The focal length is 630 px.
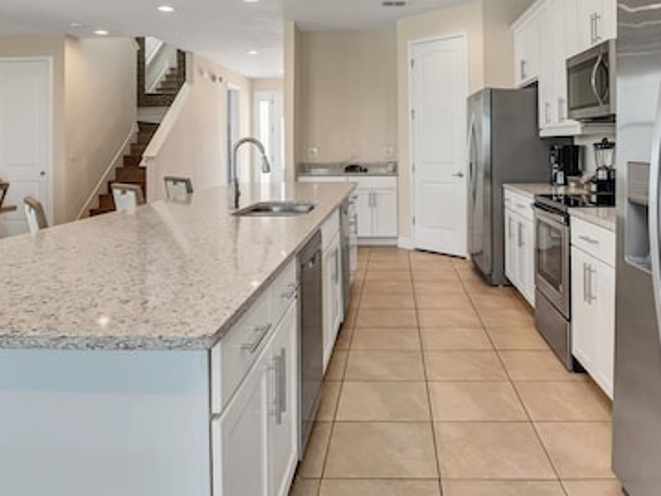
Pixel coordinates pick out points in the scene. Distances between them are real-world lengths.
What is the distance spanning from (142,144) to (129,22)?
3.49 m

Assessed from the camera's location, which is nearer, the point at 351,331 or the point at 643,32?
the point at 643,32

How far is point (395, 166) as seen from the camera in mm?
8028

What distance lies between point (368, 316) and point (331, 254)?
4.13 ft

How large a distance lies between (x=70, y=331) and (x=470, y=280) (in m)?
4.94

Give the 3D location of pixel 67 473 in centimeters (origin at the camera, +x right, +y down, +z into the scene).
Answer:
(-50, 42, 119)

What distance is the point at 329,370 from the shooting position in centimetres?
344

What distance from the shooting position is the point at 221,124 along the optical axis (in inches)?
435

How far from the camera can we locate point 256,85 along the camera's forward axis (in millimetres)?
12860

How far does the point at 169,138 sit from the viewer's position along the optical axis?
8341 millimetres

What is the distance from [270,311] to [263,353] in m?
0.14

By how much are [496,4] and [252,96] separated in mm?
7473

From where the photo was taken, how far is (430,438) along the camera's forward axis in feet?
8.66

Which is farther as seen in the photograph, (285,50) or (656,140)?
(285,50)

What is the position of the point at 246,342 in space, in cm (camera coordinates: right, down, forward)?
(-18, 21, 138)

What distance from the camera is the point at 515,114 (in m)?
5.38

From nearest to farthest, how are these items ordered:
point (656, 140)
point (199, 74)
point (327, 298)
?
point (656, 140) < point (327, 298) < point (199, 74)

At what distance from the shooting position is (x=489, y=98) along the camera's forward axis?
5.33m

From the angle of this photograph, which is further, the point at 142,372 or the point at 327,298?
the point at 327,298

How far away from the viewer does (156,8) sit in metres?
6.27

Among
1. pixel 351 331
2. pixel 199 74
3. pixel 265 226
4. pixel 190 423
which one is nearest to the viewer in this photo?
pixel 190 423

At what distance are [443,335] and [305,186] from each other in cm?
192

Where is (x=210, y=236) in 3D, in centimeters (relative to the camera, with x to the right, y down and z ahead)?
(-45, -5, 232)
